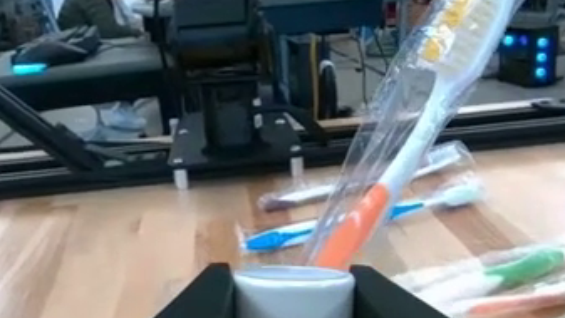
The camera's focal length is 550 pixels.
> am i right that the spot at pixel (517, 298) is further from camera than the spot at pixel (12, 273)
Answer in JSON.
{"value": false}
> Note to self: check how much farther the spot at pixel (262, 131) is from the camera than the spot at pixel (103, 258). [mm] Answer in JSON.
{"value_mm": 184}
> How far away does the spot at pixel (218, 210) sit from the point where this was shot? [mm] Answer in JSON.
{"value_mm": 426}
